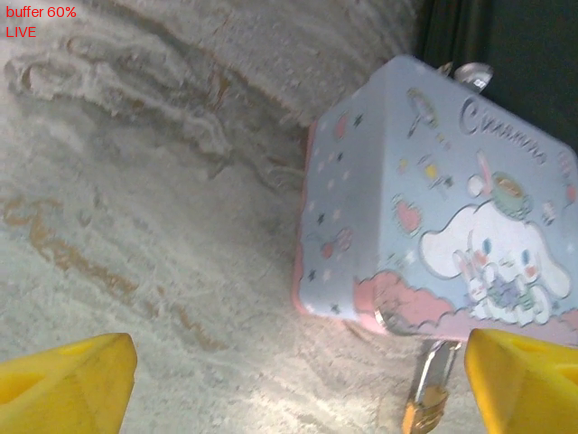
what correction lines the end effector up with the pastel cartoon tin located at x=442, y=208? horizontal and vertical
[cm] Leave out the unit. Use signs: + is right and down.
(6.8, -0.4)
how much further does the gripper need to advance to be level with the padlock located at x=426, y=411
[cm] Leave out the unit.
7.4
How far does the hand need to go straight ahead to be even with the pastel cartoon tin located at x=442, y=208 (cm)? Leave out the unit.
8.3
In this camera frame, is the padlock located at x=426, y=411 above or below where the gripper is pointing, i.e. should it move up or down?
down
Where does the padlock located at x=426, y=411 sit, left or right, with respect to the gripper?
right
